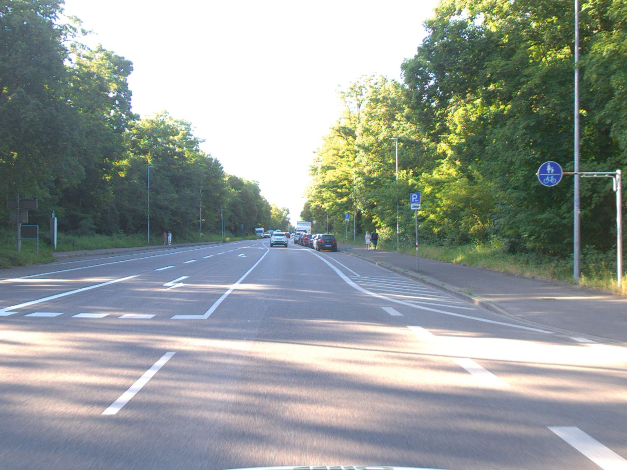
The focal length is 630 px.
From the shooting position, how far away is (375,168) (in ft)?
210

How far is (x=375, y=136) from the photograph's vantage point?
215 feet

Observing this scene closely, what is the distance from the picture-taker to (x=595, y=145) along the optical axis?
2417 centimetres

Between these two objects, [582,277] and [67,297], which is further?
[582,277]

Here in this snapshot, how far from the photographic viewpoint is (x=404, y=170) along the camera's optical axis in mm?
49587

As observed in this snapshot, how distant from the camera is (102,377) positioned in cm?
664

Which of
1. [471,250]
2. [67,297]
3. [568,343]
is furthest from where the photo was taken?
[471,250]

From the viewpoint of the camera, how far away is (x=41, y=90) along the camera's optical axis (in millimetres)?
26547

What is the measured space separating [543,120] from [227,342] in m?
16.3

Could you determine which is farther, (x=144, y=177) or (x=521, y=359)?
(x=144, y=177)

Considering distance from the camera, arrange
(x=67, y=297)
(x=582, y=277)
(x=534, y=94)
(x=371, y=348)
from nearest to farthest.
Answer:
(x=371, y=348) → (x=67, y=297) → (x=582, y=277) → (x=534, y=94)

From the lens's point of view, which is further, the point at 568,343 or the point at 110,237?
the point at 110,237

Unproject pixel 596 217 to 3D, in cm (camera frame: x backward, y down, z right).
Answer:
(-2399, -62, 1070)

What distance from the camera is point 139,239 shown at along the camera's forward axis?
70253 mm

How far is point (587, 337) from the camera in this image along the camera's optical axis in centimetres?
1019

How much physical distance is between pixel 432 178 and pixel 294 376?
1514 inches

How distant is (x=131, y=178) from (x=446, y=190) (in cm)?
4366

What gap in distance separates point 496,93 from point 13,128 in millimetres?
20334

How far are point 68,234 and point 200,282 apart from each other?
4817cm

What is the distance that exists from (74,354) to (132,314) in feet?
12.7

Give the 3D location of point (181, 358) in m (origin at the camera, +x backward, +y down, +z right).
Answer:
(-7.66, 1.43, -1.60)

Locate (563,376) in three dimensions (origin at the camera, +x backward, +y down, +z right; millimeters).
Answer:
(-7088, 1507, 2789)

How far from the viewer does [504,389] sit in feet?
21.1
